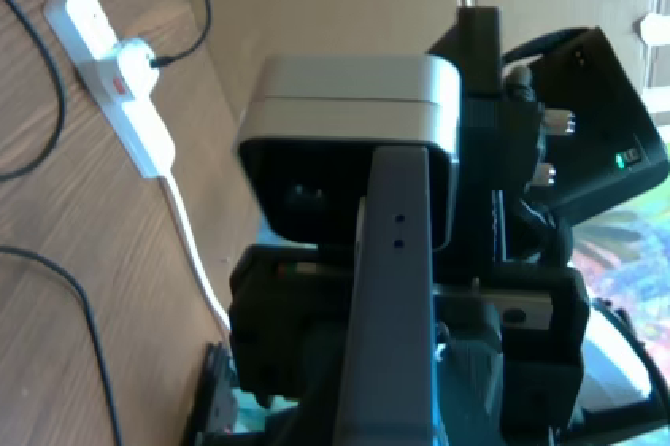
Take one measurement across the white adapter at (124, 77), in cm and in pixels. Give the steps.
Physical size ≈ 6.4 cm
Edge pixels: (94, 96), (150, 62)
Size in the image = √((150 - 94)² + (96 - 62)²) = 66 px
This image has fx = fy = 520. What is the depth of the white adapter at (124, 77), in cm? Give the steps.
Distance from the camera = focal length × physical size / size in the image = 520 × 6.4 / 66 = 50.4 cm
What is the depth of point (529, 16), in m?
0.854
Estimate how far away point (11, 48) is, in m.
0.416
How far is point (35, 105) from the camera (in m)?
0.431
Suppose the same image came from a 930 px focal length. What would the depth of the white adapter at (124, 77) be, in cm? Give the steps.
Distance from the camera = focal length × physical size / size in the image = 930 × 6.4 / 66 = 90.2 cm
